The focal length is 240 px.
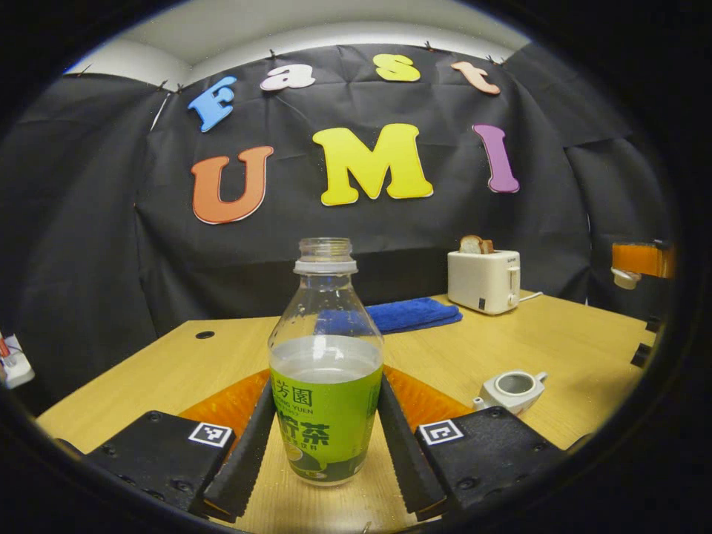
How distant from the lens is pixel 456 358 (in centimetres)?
31.0

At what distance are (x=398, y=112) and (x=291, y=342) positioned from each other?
83.5 cm

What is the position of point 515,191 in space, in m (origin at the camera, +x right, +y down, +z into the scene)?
(0.550, -0.287, 0.636)

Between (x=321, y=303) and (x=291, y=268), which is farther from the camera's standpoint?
(x=291, y=268)

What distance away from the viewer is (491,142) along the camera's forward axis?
62.8 cm

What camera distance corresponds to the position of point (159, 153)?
559 millimetres

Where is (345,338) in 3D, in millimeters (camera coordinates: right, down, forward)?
(-4, 34, 95)

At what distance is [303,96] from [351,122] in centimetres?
22.5

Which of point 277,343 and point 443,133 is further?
point 443,133

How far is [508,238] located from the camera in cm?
65.5

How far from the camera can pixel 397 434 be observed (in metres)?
0.069

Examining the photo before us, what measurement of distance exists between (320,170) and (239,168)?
0.256 metres

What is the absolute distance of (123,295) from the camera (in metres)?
0.472

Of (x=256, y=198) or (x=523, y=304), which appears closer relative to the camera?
(x=523, y=304)

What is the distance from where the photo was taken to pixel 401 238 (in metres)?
0.639

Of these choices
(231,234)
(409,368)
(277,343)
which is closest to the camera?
(277,343)

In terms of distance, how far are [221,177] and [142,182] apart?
36.8 cm

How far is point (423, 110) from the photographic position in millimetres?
629

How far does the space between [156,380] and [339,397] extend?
37.3cm

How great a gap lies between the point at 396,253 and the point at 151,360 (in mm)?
660

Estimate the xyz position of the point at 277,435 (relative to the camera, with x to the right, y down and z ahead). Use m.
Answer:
(-0.070, 0.189, 0.168)

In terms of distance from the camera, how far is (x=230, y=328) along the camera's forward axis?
53.0 cm

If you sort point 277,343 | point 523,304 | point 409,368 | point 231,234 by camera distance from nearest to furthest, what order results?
point 277,343
point 409,368
point 523,304
point 231,234
